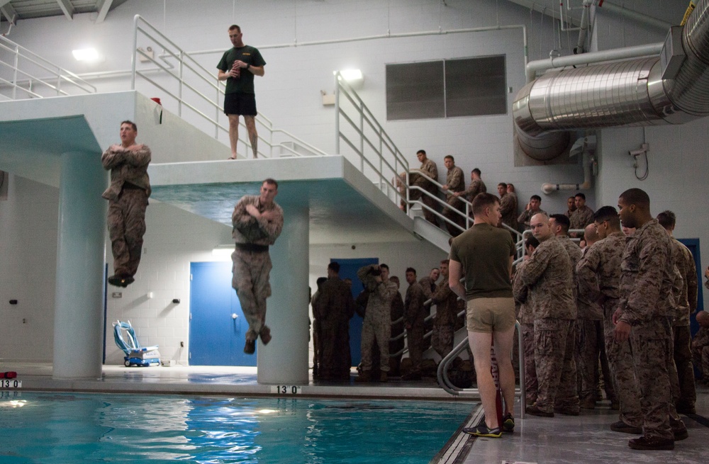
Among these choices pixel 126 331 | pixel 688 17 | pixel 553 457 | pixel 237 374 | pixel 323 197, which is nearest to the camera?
pixel 553 457

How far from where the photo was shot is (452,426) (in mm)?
6680

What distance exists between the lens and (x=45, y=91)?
17859 mm

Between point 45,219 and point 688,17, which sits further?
point 45,219

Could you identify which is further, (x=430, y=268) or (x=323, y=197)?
(x=430, y=268)

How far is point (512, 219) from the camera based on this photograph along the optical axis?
14180mm

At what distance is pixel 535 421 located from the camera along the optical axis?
602 cm

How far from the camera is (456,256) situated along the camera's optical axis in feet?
17.1

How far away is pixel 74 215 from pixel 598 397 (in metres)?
8.36

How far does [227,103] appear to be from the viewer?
872 centimetres

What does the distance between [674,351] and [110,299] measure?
13.6 meters

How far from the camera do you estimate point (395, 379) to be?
11680 mm

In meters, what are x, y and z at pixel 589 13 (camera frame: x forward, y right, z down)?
(12.83, 4.47, -4.16)

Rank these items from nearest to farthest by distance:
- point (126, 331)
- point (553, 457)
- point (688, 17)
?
1. point (553, 457)
2. point (688, 17)
3. point (126, 331)

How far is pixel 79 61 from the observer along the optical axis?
1769 centimetres

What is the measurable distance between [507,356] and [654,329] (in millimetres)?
1064

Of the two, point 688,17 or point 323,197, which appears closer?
point 688,17

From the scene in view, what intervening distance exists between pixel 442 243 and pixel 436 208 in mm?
1748

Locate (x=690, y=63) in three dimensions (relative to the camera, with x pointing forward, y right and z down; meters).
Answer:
(7.80, 3.88, -1.95)

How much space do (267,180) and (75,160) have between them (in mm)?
6044

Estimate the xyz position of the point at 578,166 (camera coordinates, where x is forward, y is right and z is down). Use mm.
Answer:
(14711, 4877, -1437)

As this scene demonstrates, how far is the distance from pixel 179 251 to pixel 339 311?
6.41 m

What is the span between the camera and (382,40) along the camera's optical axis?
53.3 ft
